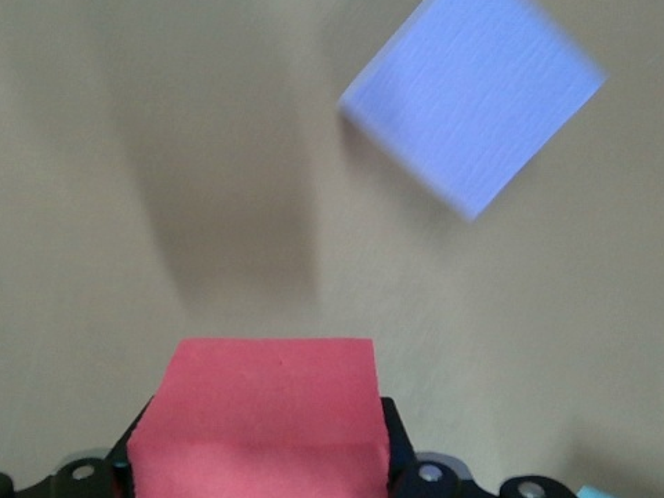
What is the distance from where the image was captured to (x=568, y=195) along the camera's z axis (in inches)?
9.80

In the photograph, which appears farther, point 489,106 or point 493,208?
point 493,208

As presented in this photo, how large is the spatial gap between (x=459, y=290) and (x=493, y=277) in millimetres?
17

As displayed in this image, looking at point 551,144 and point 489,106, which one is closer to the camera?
point 489,106

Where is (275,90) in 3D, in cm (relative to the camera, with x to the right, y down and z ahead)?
(-2.4, -6.8, 22.8)

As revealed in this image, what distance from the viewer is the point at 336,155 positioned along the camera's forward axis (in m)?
0.237

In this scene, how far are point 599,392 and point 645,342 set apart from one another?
0.033 metres

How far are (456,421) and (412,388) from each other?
0.101ft

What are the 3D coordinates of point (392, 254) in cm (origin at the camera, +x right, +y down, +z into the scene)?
(2.8, 0.2, 25.2)

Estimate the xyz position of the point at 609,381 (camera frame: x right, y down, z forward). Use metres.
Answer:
(0.140, 0.067, 0.277)

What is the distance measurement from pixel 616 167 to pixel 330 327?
0.493ft

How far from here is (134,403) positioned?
10.43 inches

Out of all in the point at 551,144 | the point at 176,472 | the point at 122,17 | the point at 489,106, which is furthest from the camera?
the point at 551,144

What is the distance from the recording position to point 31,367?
257 millimetres

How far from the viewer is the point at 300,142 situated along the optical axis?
0.771 feet

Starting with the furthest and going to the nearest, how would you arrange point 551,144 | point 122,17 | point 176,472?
point 551,144, point 122,17, point 176,472

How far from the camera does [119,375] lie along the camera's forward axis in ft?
0.855

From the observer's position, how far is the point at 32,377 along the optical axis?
0.258 m

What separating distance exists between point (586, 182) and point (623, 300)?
6.3cm

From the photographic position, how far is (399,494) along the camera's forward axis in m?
0.107

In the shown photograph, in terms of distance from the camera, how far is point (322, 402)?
0.139m

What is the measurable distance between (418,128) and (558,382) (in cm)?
16.9

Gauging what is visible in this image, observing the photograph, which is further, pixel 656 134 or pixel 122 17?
pixel 656 134
